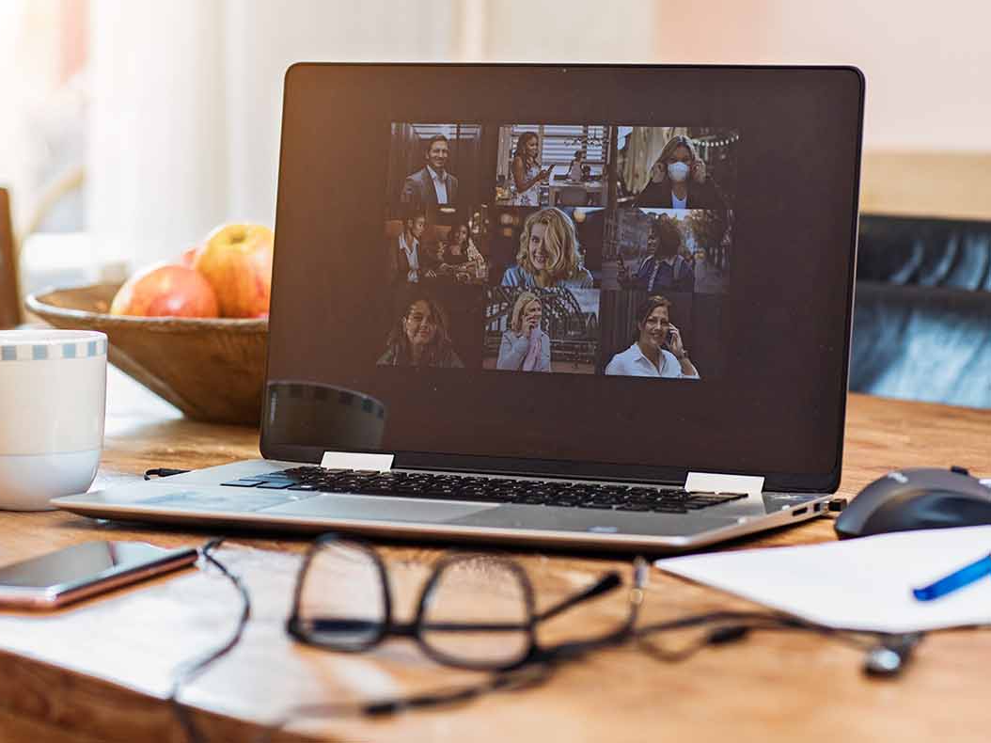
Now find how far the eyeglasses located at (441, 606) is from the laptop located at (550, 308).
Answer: The distance is about 30.5 centimetres.
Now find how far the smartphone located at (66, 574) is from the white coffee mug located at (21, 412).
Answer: The distance is about 19.1 centimetres.
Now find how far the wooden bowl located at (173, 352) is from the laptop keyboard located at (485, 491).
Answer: The distance is about 36.0 centimetres.
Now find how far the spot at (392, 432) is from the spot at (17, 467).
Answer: The distance is about 23.0 centimetres.
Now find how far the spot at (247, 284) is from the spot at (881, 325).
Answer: The distance is about 66.7 centimetres.
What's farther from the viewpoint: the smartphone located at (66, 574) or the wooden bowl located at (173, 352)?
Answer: The farther one is the wooden bowl.
